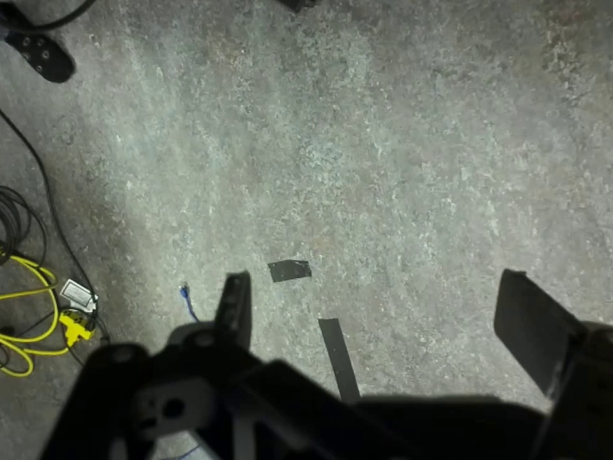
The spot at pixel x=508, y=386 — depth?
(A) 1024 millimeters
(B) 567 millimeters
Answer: A
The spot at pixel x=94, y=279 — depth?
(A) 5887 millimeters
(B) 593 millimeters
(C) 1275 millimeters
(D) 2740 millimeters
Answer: C
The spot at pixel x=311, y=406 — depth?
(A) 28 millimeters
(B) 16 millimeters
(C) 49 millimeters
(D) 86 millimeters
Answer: D
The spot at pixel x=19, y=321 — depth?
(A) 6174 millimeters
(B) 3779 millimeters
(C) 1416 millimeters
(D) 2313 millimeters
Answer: C
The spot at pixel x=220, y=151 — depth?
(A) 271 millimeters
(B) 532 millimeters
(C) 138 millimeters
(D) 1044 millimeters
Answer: D
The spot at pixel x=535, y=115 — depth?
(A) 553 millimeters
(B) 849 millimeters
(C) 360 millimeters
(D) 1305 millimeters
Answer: B
